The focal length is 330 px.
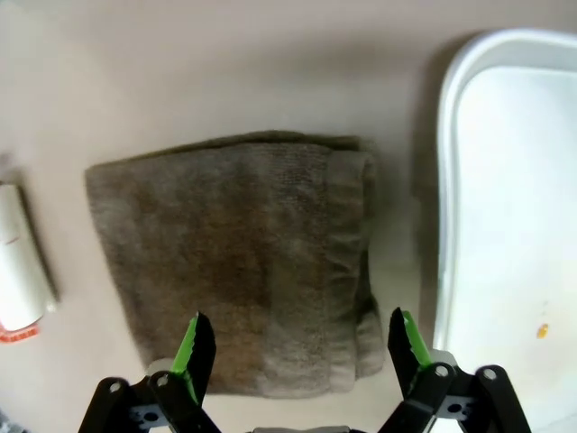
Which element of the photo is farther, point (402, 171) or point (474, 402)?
point (402, 171)

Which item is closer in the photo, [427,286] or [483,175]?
[483,175]

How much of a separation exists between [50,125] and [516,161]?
0.921ft

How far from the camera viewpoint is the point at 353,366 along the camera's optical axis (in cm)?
17.8

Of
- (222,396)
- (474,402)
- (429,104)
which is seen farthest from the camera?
(222,396)

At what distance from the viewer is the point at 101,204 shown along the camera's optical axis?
0.579 ft

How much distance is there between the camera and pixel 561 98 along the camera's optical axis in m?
0.12

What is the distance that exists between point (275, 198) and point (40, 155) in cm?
17.3

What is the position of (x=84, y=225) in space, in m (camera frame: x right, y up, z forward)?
(-0.137, -0.002, 0.192)

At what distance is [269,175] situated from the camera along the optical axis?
14.6 cm

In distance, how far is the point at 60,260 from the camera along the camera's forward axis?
0.21 metres

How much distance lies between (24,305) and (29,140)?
11.9 cm

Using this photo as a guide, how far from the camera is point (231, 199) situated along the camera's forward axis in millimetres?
159

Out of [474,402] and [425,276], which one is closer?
[474,402]

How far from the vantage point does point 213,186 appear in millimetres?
158

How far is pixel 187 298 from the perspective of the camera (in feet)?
0.62

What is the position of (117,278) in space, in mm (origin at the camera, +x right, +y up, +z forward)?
(-113, -37, 196)

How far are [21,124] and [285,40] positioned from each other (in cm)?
19.6

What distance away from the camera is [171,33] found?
0.477 feet

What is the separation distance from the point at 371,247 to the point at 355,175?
0.06m

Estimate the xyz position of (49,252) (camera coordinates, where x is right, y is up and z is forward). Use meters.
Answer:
(-0.185, -0.023, 0.207)

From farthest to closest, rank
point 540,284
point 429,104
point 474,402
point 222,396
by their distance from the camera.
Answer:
1. point 222,396
2. point 540,284
3. point 429,104
4. point 474,402

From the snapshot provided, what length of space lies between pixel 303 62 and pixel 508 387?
0.15 metres
